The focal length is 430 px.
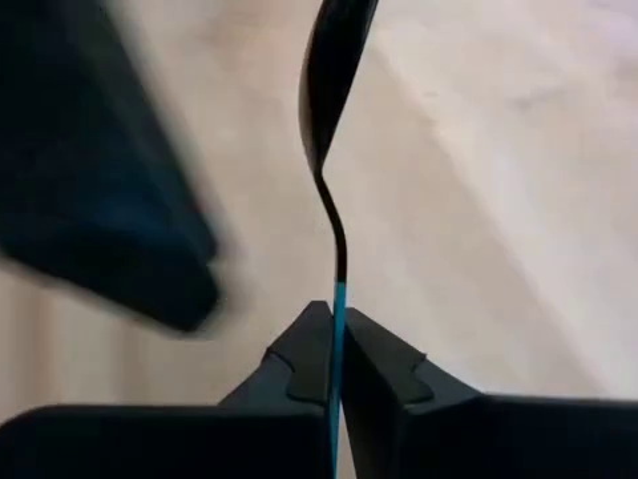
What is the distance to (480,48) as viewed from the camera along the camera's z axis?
0.28 meters

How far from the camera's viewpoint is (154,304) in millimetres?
71

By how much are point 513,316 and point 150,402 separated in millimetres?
172

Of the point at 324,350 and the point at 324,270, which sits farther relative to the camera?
the point at 324,270

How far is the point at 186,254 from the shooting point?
0.228ft

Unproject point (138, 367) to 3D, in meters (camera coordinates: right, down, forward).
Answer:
(-0.090, 0.064, 0.208)

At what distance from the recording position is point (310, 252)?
0.23m

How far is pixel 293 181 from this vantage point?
249 millimetres

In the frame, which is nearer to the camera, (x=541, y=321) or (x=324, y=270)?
(x=541, y=321)

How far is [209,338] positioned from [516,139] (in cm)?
19.4

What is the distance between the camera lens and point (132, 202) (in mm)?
63

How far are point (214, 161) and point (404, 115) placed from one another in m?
0.12

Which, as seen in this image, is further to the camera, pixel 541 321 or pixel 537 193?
pixel 537 193

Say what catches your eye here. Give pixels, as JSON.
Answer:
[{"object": "spoon", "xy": [334, 120]}]

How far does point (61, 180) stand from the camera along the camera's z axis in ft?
0.19

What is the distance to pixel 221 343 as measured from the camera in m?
0.21

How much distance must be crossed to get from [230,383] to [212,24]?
278 mm

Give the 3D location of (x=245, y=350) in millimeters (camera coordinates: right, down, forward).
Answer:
(-36, 53, 205)
